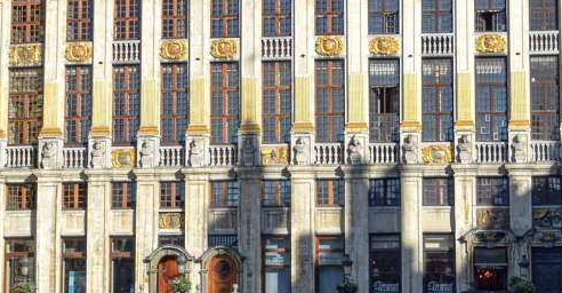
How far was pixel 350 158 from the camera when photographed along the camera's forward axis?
54.7m

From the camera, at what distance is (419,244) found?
5399 cm

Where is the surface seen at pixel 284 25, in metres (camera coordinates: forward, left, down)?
(56.21, -0.15, -4.58)

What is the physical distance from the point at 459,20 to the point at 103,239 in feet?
51.5

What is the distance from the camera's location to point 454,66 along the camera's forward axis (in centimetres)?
5519

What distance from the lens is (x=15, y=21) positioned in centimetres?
5811

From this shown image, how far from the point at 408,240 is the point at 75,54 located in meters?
14.7

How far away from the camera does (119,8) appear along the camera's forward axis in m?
57.4

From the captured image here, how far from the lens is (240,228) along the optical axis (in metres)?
54.8

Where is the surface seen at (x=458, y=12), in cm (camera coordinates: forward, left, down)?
(5547, -665, -503)

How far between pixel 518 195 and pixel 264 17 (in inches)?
458

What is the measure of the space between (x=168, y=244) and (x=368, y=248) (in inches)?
293

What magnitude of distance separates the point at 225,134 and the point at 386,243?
7310 millimetres

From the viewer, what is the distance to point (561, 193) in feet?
177

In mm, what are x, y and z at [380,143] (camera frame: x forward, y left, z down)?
(55007, -3706, -108)

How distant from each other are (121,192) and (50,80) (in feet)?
17.1

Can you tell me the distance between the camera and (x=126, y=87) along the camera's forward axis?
5685cm

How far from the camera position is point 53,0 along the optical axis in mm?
57437
